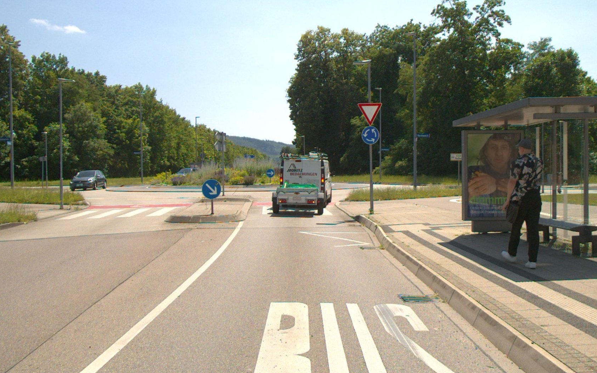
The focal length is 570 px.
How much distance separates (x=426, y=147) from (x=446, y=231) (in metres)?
53.5

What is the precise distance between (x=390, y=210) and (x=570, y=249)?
35.7ft

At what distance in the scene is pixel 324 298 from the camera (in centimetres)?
716

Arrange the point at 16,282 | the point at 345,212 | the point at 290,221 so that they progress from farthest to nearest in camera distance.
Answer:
the point at 345,212
the point at 290,221
the point at 16,282

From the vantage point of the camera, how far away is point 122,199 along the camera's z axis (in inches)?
1206

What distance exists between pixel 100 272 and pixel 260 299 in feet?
10.7

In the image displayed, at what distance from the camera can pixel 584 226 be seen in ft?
29.2

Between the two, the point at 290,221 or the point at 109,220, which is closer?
the point at 290,221

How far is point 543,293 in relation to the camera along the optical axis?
6387mm

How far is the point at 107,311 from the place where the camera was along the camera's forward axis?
6.36 metres

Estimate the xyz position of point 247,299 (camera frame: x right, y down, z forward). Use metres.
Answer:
(-0.62, 1.32, 7.04)

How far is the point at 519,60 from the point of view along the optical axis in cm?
5984

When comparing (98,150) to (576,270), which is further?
(98,150)

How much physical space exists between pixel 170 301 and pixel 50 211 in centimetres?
1883

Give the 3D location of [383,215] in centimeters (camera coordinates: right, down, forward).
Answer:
(258, 84, 1739)

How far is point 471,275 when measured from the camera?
781 cm

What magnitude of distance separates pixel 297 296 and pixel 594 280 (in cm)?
368

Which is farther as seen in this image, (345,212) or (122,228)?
(345,212)

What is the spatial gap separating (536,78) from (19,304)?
189ft

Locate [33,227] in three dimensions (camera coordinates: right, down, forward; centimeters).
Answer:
(-799, 118, 1753)

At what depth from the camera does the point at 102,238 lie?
14.1m

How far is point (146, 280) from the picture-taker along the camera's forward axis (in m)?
8.18

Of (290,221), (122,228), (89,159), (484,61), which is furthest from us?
(89,159)
